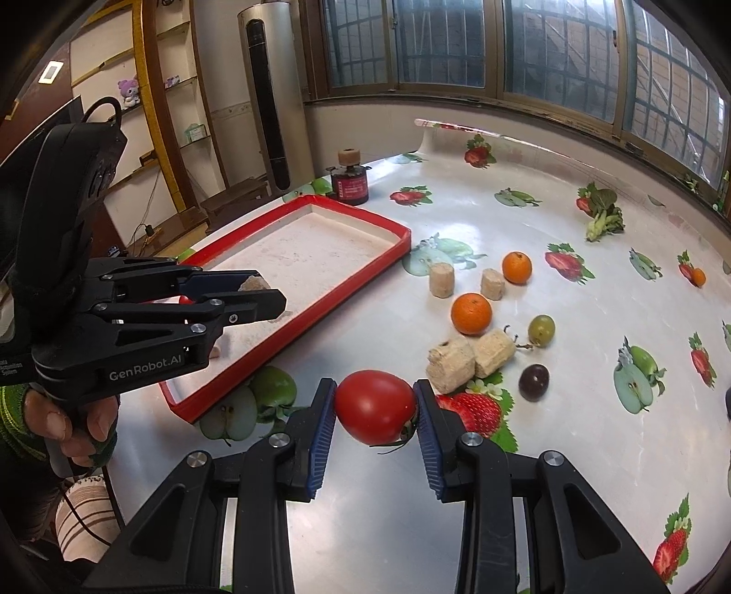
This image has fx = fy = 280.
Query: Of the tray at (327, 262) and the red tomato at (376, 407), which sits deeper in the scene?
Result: the tray
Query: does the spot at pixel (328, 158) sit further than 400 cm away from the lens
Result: no
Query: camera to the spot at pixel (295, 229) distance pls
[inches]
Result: roughly 15.1 in
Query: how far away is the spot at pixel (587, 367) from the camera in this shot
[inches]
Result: roughly 7.9 in
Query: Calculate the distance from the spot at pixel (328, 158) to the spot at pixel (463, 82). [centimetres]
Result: roughly 119.6 cm
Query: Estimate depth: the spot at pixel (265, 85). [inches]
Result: roughly 49.6 in
